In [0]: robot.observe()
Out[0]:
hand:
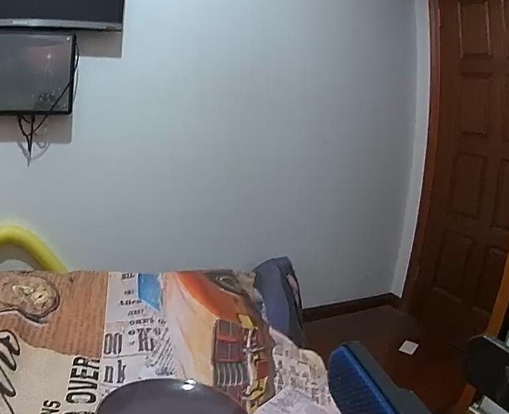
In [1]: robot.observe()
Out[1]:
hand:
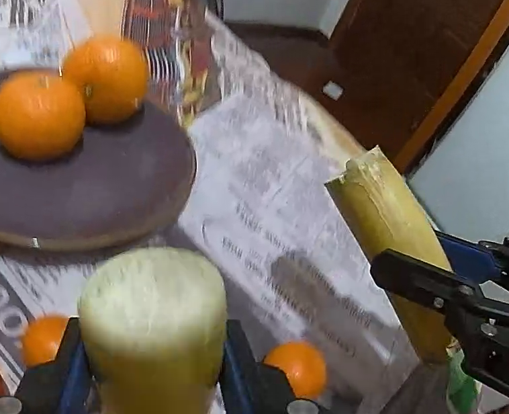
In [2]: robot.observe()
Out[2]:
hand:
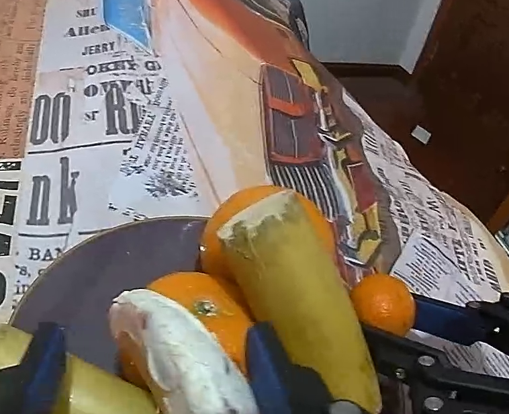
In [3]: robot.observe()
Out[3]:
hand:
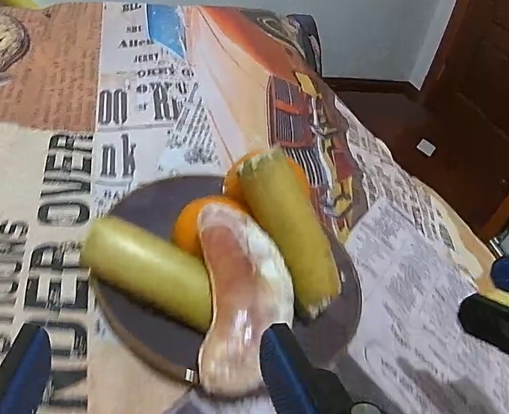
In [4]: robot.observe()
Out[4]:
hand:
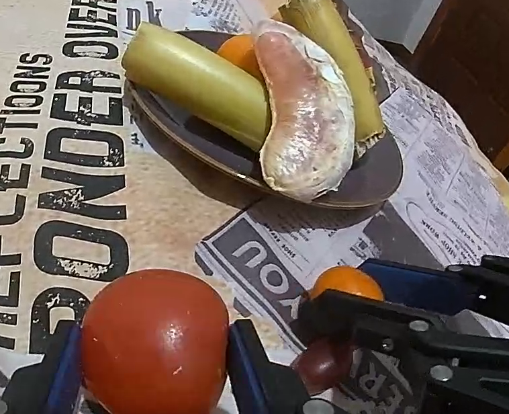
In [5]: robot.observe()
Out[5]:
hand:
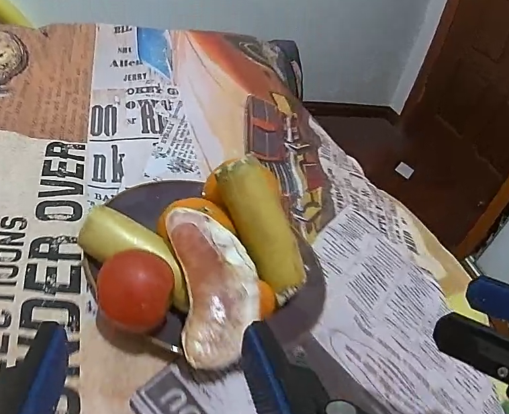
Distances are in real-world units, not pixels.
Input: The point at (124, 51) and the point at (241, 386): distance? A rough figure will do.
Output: Roughly 0.5 m in a straight line.
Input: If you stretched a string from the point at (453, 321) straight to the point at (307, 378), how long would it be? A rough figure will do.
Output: Straight line: 0.1 m.
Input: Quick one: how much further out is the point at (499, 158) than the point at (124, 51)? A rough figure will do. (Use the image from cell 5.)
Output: Something like 1.2 m.
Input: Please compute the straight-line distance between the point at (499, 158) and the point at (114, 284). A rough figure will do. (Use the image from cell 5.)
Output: Around 2.1 m.
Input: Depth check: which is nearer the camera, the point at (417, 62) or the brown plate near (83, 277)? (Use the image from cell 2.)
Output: It looks like the brown plate near (83, 277) is nearer.
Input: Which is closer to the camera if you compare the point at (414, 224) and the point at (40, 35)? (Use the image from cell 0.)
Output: The point at (40, 35) is nearer.
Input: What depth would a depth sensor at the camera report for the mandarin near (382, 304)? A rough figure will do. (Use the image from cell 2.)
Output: Approximately 0.2 m.
